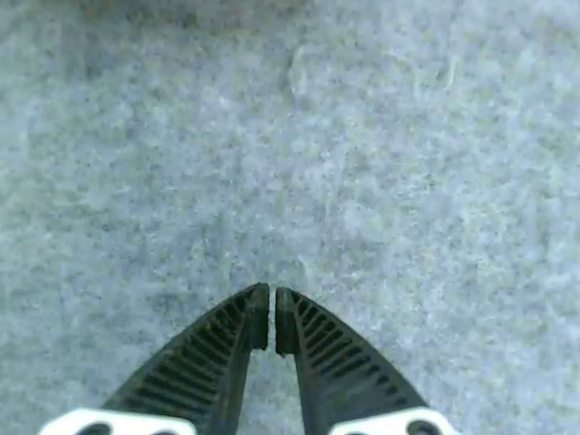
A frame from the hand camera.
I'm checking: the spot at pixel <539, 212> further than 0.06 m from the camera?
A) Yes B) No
A

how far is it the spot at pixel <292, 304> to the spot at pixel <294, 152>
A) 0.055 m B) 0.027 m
A

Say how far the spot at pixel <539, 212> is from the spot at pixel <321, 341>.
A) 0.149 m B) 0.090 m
B

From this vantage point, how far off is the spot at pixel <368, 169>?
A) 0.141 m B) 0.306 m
A

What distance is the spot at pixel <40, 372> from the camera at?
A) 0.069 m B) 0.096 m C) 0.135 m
C

